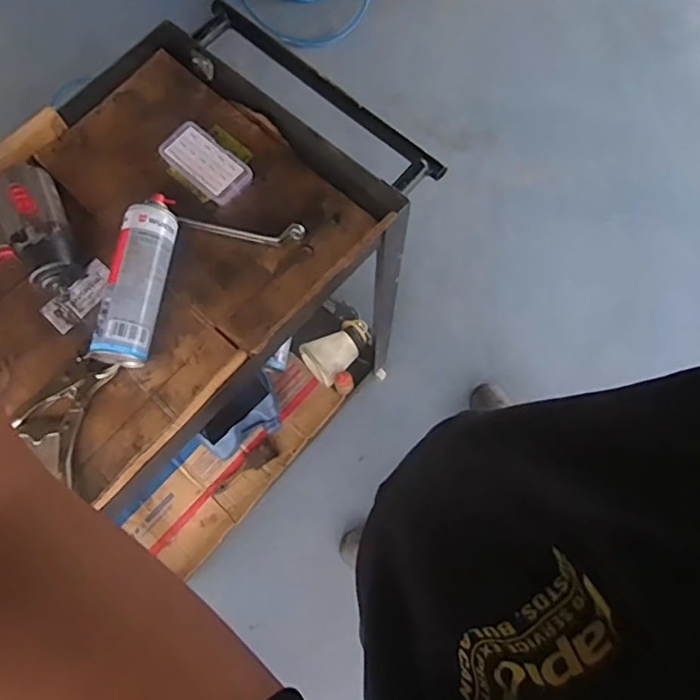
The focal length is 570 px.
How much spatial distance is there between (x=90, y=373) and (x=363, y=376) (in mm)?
847

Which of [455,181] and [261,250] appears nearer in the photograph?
[261,250]

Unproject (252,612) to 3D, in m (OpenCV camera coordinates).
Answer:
(-0.231, 0.623, 1.357)

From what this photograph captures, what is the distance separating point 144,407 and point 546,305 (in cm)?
115.6

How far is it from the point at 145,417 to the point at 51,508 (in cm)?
56.3

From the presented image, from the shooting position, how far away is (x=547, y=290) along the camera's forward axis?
5.030 feet

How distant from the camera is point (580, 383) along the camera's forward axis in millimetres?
1435

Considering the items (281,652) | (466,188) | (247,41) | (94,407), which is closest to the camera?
(94,407)

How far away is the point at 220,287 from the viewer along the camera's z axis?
0.749m

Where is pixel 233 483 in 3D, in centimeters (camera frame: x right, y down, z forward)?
(-28.7, 33.0, 141.3)

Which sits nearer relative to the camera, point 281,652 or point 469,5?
point 281,652

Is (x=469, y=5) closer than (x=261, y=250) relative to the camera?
No

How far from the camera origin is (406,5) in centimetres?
190.1

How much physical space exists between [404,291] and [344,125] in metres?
0.821

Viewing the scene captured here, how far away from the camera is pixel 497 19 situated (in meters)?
1.892

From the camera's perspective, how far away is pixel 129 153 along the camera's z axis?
0.822 meters

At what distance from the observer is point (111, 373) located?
28.23 inches

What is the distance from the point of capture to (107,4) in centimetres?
219.0

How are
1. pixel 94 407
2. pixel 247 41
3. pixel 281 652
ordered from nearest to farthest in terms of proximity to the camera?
pixel 94 407 < pixel 247 41 < pixel 281 652

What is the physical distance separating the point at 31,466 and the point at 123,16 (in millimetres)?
2498

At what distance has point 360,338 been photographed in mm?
1439

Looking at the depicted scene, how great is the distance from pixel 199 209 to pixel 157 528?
927 millimetres

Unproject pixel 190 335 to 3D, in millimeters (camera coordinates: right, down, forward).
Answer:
(-204, -19, 730)
